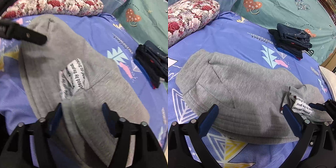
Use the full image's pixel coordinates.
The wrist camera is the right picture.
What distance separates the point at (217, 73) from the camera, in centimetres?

13.8 centimetres

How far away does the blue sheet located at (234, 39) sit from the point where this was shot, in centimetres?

33.8 centimetres

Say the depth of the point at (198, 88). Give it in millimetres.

113 millimetres

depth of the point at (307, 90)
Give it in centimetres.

20.3 centimetres

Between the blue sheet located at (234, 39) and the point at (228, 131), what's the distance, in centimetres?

37.7 centimetres

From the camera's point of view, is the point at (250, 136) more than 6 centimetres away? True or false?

true

